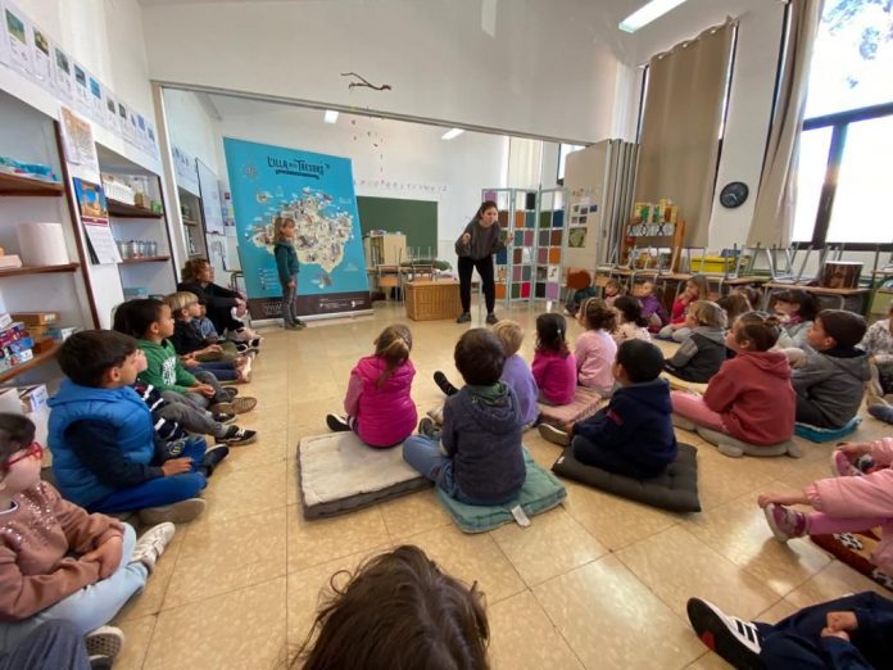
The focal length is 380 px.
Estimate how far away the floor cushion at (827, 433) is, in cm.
216.2
